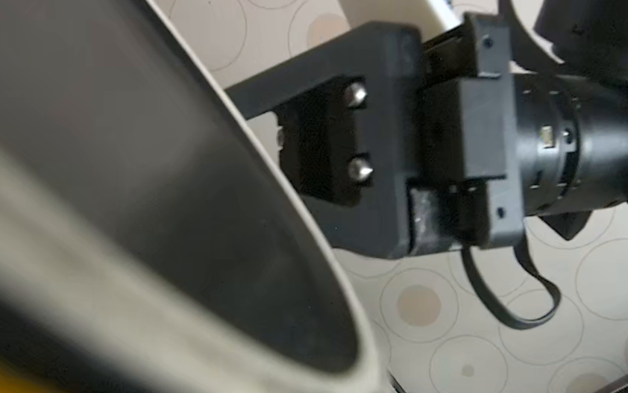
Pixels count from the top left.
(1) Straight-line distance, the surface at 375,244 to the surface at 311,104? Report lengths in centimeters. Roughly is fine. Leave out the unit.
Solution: 5
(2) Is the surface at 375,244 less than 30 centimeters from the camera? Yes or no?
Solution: yes
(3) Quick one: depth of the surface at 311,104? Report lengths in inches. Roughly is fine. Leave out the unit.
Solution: 6
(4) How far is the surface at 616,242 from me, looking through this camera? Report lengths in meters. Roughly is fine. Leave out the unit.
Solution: 0.63
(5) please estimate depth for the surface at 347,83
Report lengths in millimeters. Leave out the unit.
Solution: 150
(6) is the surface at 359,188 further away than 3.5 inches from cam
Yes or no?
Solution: yes
